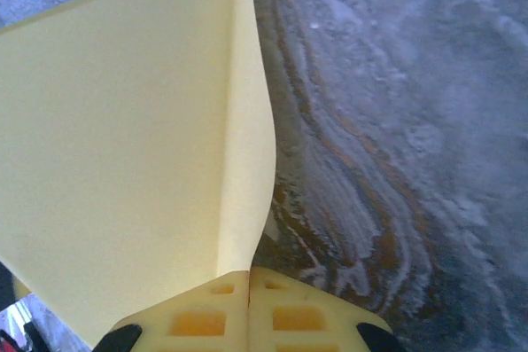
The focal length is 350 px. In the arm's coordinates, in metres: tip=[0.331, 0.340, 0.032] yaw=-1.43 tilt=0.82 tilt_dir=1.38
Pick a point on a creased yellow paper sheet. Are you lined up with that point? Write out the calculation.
Creased yellow paper sheet: pixel (117, 181)
Spot straight below the gripper: (279, 269)
Gap right in the image ≈ -0.045 m
Gap up in the image ≈ 0.025 m
Image right, in the arm's axes = (cos(yaw), sin(yaw)) = (cos(-1.43), sin(-1.43)) = (0.140, -0.990)
Image up, in the arm's axes = (-sin(yaw), cos(yaw)) = (0.990, 0.140)
Move = gap right × image right + gap up × image up = -0.045 × (0.140, -0.990) + 0.025 × (0.990, 0.140) = (0.018, 0.048) m
Target = tip + move = (0.331, 0.340) + (0.018, 0.048) = (0.349, 0.388) m
Length of the move = √(0.018² + 0.048²) = 0.051 m
Lined up (within 0.02 m)? 0.051 ≥ 0.02, so no
